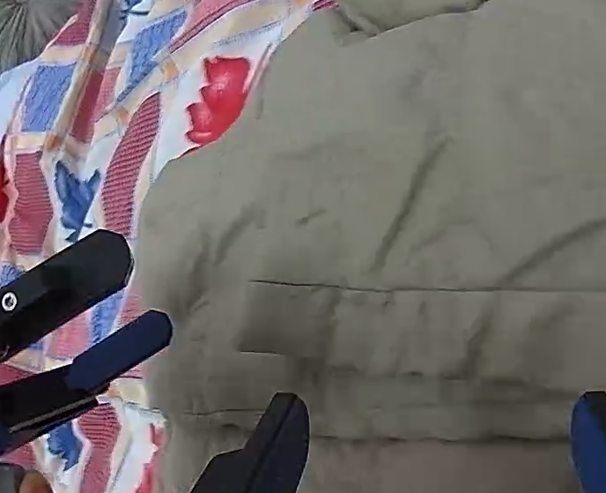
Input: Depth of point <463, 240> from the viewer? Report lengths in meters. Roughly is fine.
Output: 0.17 meters.
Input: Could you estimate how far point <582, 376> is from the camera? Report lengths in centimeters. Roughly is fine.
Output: 13 centimeters.
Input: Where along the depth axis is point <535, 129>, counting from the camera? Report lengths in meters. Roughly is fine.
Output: 0.15 meters.
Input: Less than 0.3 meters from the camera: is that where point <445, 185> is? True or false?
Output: True.
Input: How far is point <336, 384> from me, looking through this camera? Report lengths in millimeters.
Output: 208 millimeters.
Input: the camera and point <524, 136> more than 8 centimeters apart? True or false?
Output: True.
